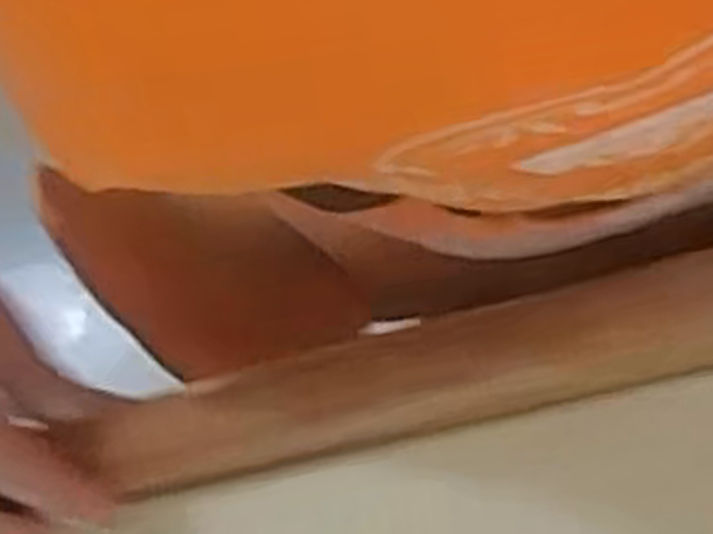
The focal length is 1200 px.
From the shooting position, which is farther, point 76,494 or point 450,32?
point 76,494

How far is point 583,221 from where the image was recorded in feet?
1.448

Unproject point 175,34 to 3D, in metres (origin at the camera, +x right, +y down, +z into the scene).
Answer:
(-0.031, -0.041, 0.221)

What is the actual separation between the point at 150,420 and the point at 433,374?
0.350 feet

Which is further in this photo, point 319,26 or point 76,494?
point 76,494

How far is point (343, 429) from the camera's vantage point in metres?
0.436

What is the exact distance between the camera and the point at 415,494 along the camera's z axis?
1.651ft

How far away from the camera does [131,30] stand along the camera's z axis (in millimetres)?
221

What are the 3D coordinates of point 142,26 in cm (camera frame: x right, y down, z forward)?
(-3.6, -4.2, 22.0)

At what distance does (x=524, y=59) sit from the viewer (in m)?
0.235

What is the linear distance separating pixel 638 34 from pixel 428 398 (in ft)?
0.710

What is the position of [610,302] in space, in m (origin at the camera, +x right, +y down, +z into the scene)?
(0.089, 0.012, 0.413)

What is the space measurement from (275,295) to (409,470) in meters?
0.170

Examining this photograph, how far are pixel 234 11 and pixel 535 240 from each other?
259mm

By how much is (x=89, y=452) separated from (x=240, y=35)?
265 mm

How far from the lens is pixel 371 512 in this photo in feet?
1.644

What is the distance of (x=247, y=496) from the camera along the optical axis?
0.499 meters

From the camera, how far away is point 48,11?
0.718ft

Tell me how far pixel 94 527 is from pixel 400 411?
121 mm

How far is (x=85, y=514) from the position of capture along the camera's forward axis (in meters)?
0.451
